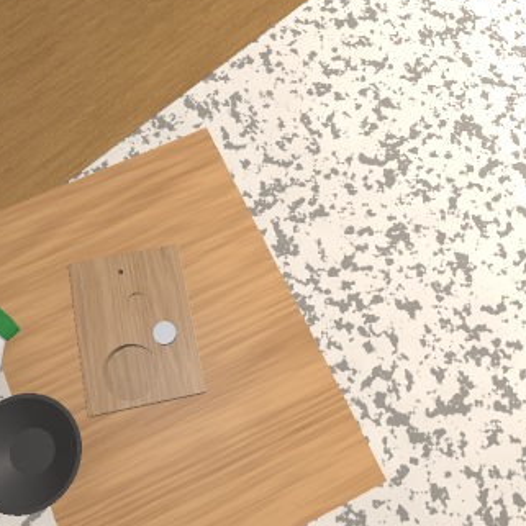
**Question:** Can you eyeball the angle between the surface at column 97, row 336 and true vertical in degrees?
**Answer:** 90°

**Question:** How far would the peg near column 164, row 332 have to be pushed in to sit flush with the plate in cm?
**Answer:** 1.0cm

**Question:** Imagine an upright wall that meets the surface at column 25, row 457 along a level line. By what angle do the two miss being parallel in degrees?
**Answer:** 90°

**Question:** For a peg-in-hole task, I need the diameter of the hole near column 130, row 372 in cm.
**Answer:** 4.8cm

